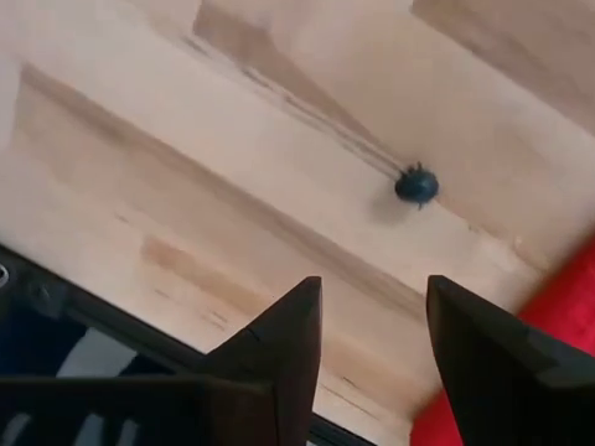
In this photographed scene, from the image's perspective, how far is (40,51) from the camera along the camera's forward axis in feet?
0.547

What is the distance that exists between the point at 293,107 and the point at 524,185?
0.301 feet

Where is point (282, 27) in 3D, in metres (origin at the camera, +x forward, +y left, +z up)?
(0.141, 0.005, 0.068)

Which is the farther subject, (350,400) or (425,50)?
(350,400)

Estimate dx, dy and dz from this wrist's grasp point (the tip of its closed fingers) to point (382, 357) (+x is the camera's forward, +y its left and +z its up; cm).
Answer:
(8.2, -1.8, -4.6)

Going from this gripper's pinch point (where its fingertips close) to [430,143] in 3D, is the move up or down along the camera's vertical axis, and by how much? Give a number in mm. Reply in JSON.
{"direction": "up", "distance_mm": 48}

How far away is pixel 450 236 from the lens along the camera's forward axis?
15.7 centimetres

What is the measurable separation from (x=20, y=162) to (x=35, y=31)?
2.30 inches

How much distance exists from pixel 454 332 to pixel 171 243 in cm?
14.2

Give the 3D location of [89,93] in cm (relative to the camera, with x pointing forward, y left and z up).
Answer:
(16.9, 8.2, 5.2)

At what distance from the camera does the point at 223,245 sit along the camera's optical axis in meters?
0.185

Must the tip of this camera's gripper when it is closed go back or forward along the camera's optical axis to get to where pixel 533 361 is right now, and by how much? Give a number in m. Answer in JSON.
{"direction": "back", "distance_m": 0.049}

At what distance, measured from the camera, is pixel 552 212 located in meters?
0.144

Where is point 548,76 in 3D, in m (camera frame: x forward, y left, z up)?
(0.126, -0.084, 0.049)

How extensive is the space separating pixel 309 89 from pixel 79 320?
168 mm

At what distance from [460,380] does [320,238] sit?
99mm

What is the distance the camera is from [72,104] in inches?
6.81

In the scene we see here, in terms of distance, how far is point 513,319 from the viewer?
0.242 feet

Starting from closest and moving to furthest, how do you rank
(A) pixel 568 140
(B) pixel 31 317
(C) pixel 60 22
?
1. (A) pixel 568 140
2. (C) pixel 60 22
3. (B) pixel 31 317

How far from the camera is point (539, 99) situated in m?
0.129

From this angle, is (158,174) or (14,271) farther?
(14,271)

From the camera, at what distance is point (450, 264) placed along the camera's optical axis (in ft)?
0.533

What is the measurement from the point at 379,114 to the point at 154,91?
0.288ft

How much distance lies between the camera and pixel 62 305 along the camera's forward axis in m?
0.215

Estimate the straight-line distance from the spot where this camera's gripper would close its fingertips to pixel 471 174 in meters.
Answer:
0.069

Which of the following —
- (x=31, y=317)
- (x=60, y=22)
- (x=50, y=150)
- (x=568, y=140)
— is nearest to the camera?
(x=568, y=140)

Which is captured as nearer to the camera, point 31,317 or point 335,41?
point 335,41
